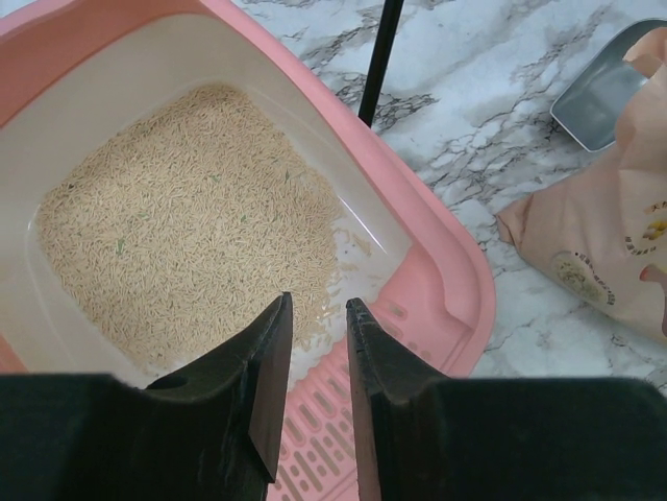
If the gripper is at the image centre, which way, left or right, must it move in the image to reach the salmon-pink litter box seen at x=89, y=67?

Left

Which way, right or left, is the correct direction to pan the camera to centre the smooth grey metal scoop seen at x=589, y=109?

Right

